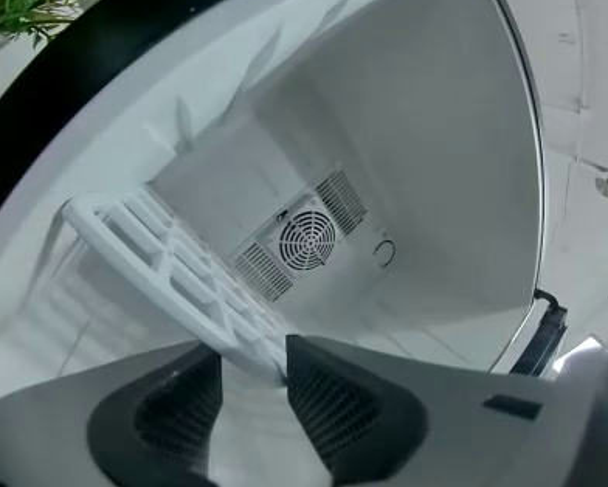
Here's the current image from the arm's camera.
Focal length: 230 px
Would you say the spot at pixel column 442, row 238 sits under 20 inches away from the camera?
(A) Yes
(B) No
A
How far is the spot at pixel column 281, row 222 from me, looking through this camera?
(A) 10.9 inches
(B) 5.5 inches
A
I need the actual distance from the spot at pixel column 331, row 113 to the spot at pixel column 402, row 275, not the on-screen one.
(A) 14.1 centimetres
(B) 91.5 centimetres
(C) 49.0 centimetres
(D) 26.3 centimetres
D
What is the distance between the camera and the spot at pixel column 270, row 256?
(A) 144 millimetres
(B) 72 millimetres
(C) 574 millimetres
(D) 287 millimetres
D
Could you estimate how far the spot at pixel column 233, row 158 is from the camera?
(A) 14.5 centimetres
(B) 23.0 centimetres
B
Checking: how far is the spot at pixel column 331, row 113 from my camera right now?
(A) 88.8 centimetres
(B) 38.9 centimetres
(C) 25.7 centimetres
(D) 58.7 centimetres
C
